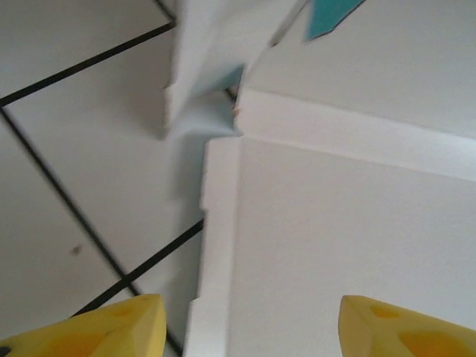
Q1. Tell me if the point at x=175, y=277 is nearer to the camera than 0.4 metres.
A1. Yes

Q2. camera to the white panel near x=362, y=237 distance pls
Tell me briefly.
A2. That's 0.192 metres.

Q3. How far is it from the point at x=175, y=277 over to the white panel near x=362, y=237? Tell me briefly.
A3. Roughly 0.105 metres in a straight line.

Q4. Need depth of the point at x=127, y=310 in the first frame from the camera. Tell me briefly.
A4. Its depth is about 0.081 metres.

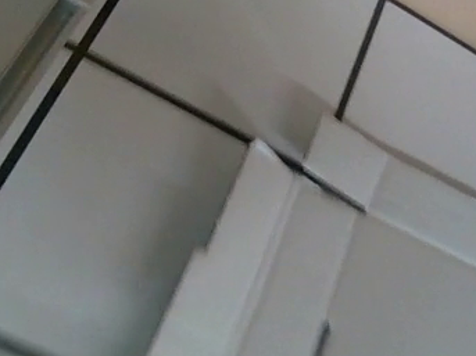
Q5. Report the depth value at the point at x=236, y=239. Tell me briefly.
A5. 0.194 metres or so.

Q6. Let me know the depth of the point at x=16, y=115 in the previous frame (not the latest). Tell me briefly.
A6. 0.162 metres from the camera.

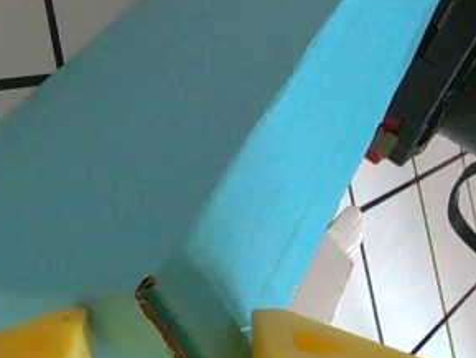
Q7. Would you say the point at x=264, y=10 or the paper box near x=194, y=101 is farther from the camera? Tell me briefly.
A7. I think the point at x=264, y=10.

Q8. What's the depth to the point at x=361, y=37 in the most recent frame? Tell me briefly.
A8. 0.137 metres.

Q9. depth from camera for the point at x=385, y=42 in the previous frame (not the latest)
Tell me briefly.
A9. It's roughly 0.246 metres from the lens.

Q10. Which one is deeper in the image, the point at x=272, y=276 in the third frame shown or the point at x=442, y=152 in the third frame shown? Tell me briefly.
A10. The point at x=442, y=152 in the third frame shown is farther.

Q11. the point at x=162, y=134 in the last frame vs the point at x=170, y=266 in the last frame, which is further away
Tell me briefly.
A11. That would be the point at x=162, y=134 in the last frame.

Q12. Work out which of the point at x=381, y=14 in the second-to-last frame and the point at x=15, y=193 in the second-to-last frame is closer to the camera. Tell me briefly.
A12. Should be the point at x=15, y=193 in the second-to-last frame.

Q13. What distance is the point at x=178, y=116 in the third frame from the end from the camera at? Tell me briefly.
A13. Its depth is about 0.183 metres.

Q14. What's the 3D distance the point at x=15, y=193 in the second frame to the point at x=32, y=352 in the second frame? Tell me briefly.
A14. That's roughly 0.051 metres.

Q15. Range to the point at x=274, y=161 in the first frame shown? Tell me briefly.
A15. Approximately 0.191 metres.

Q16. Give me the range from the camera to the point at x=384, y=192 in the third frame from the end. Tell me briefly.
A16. That's 0.205 metres.

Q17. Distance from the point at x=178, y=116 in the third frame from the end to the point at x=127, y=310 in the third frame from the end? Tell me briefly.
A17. 0.120 metres

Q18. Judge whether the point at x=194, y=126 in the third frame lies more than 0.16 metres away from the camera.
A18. No

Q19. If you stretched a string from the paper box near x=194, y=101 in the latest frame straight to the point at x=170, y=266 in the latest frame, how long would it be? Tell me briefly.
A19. Best guess: 0.049 metres.

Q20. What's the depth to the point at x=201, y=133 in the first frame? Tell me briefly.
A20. About 0.184 metres from the camera.

